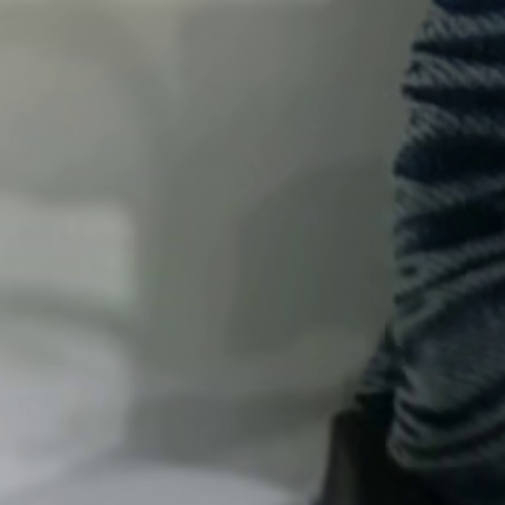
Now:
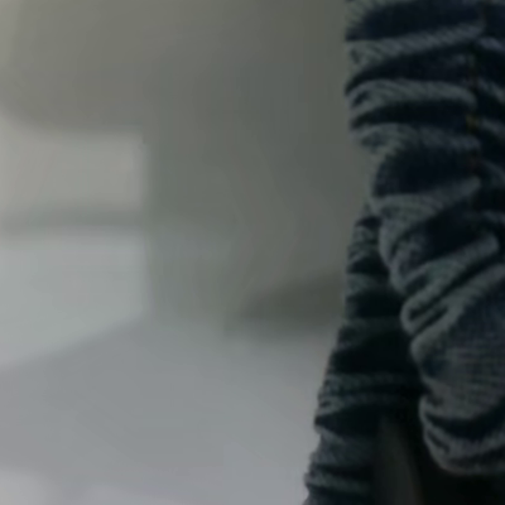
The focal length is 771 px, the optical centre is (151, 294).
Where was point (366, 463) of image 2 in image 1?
on the gripper
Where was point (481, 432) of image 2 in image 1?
on the gripper
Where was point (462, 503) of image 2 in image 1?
on the gripper
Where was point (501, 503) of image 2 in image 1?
on the gripper
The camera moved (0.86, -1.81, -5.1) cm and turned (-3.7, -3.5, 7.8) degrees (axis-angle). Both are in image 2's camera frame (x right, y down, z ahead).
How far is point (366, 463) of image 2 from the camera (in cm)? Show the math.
In image 1: it moves with the camera, so can't triangulate
Depth by eye ≈ 12.9 cm
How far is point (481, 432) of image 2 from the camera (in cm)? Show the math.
In image 1: it moves with the camera, so can't triangulate
Depth by eye ≈ 10.7 cm
